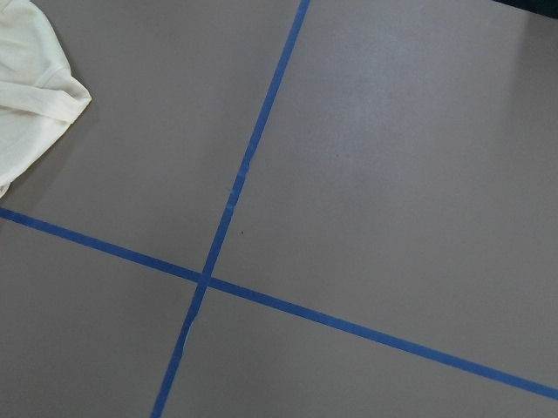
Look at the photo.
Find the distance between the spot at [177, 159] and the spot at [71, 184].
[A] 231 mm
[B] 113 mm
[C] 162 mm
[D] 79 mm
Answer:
B
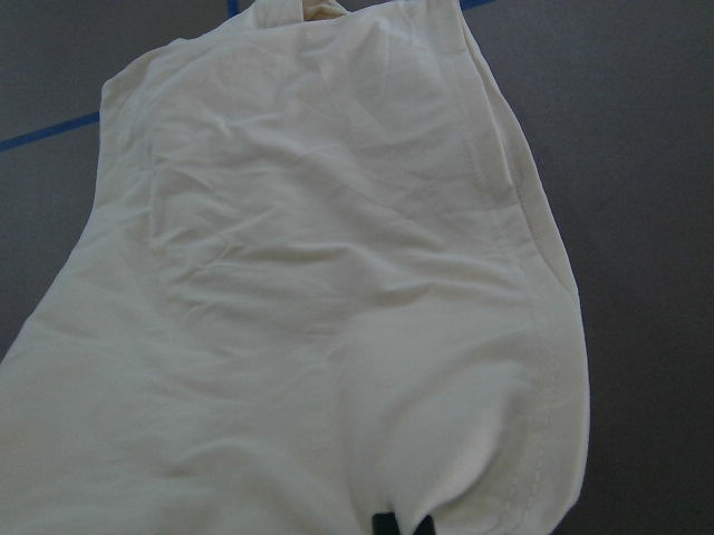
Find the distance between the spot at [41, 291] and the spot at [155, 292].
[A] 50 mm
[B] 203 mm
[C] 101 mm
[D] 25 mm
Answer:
C
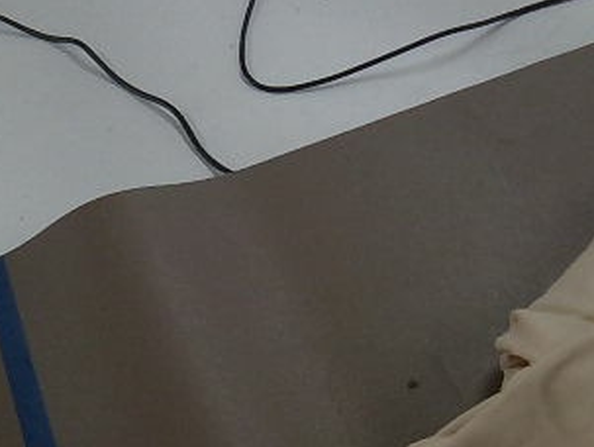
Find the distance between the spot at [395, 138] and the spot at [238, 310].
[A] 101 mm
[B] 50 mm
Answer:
A
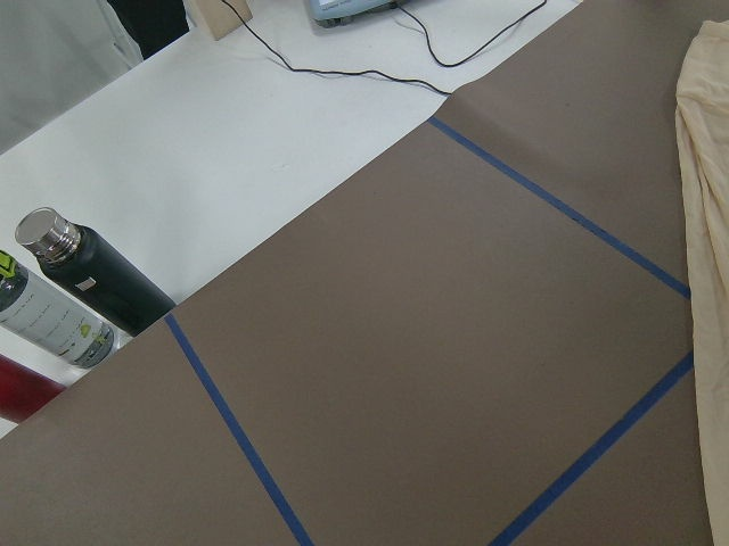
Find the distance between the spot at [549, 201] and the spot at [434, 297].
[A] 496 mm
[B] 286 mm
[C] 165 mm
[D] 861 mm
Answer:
C
